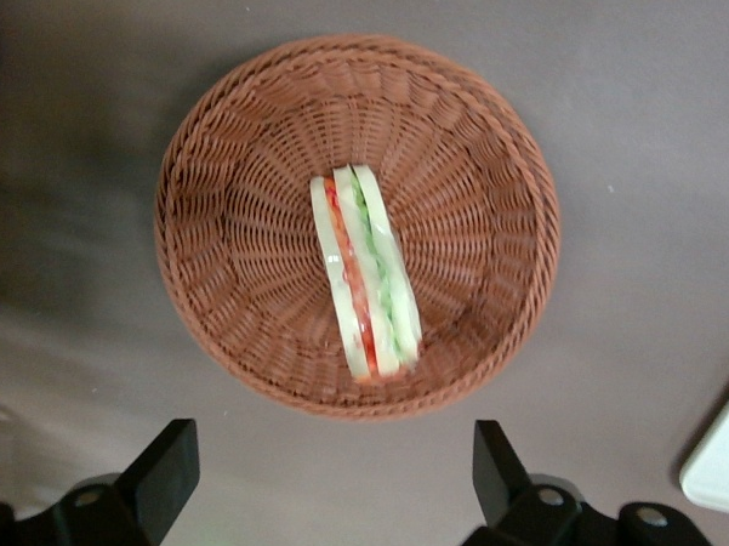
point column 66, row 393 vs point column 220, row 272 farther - Point column 66, row 393.
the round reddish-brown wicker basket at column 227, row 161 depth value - 358 mm.
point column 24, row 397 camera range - 489 mm.
